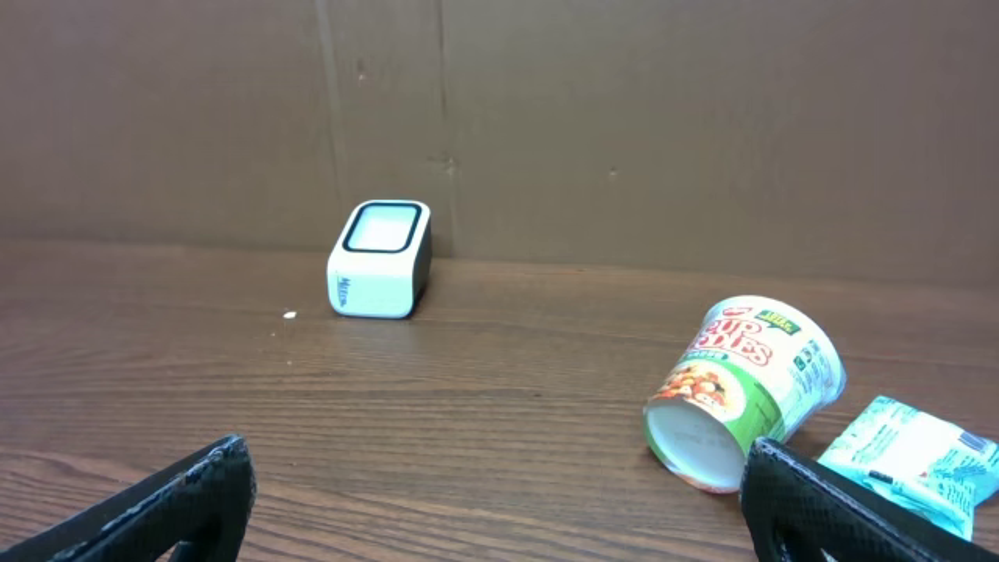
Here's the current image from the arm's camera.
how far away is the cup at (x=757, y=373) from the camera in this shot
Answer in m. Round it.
around 0.30 m
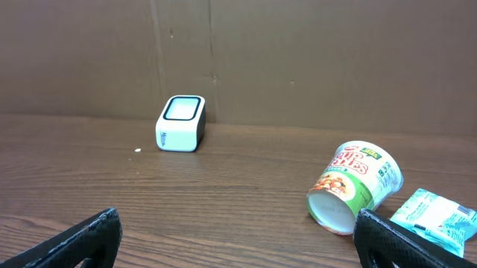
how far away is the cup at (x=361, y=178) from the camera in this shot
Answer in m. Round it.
around 0.30 m
